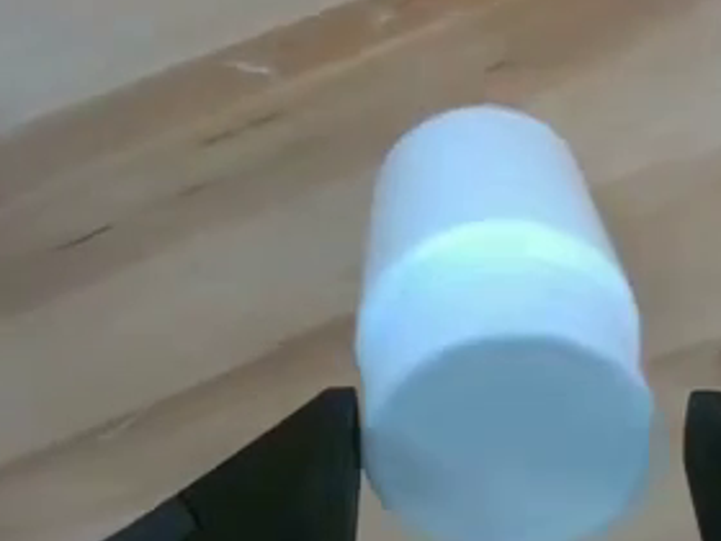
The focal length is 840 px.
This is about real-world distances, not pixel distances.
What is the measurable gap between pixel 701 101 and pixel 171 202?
109 millimetres

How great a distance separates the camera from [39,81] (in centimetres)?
16.5

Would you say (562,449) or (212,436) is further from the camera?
(212,436)

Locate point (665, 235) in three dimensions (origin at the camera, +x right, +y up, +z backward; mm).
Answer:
(66, 8, -174)

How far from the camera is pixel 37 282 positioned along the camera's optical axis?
189 millimetres

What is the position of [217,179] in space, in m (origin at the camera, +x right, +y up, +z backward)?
(-0.028, 0.018, -0.173)

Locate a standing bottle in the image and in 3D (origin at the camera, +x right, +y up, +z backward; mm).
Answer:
(503, 361), at (16, -10, -90)

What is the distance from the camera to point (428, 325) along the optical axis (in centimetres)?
9.4

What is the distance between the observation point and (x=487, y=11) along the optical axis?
151mm

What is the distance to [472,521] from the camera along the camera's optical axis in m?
0.10

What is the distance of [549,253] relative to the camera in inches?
3.92

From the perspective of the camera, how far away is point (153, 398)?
0.675 feet

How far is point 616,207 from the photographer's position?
0.560 ft

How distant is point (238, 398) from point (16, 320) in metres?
0.05

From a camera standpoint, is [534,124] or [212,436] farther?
[212,436]

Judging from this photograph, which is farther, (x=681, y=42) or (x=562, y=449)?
(x=681, y=42)

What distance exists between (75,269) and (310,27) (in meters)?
0.07

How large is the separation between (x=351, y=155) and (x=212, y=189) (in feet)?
0.10
